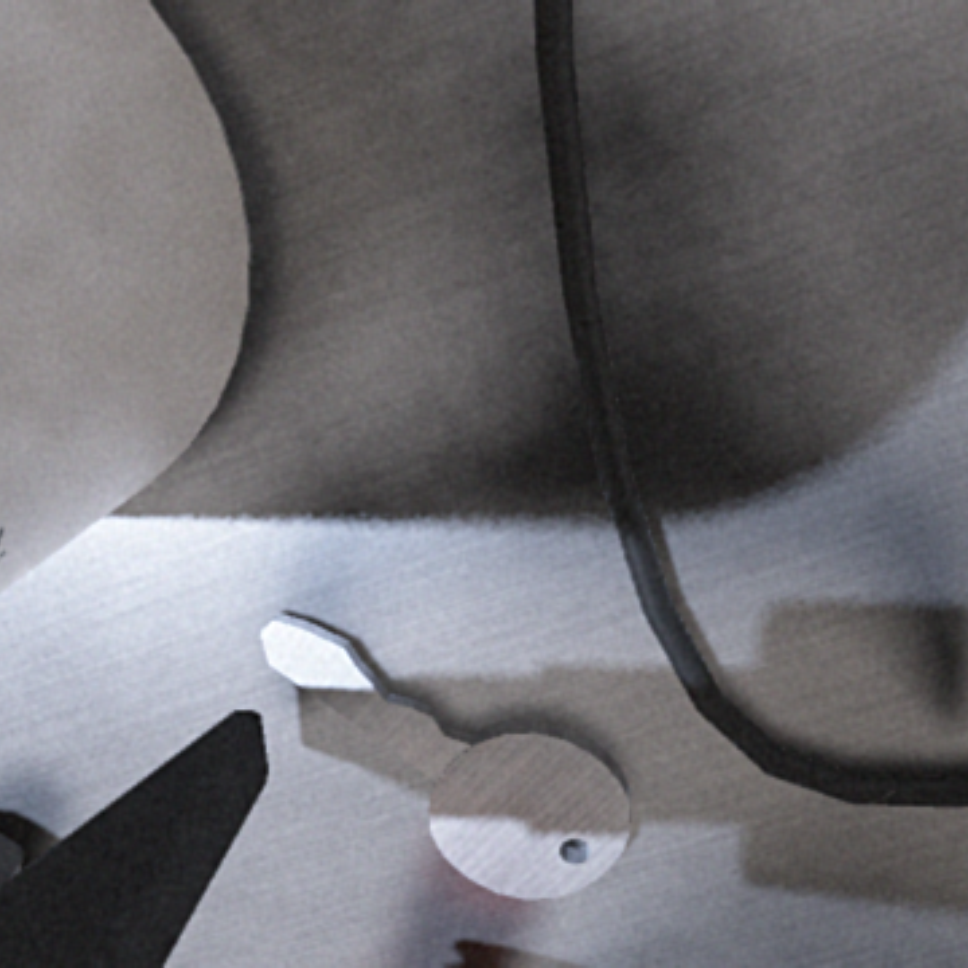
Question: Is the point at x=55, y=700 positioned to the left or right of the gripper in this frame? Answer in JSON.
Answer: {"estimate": "left"}

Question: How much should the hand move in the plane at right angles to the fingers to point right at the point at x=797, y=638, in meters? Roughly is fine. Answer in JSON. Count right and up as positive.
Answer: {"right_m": 0.02, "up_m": 0.01}

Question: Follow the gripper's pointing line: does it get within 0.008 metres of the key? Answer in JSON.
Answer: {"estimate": false}

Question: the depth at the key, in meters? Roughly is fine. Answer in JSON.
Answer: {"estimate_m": 0.12}

